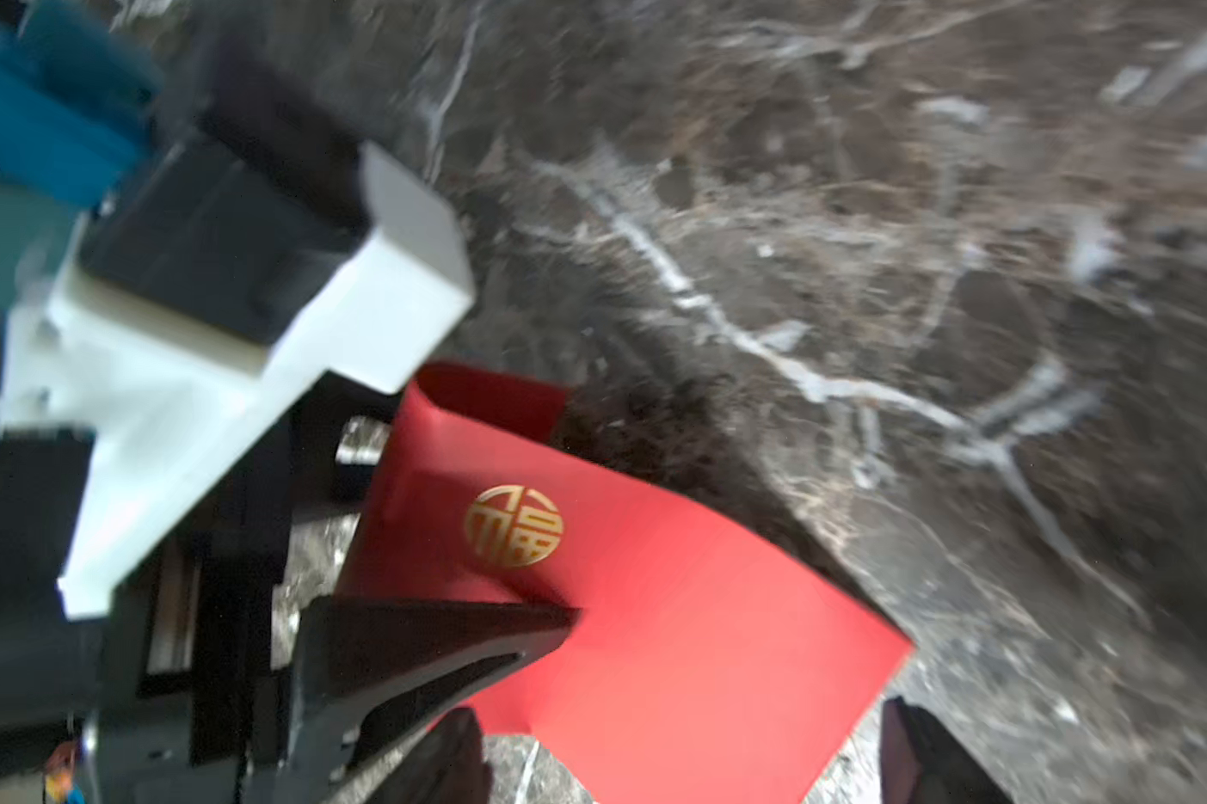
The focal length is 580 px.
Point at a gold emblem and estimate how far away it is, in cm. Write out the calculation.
Location: (512, 527)
Edges: (469, 544), (557, 508)
Apparent size = sqrt((557 - 469)^2 + (544 - 508)^2) = 95 px
Physical size: about 2.5 cm
Depth = focal length * physical size / apparent size = 580 * 2.5 / 95 = 15.3 cm
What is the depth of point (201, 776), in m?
0.113
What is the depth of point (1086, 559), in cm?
13.4
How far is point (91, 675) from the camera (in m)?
0.112
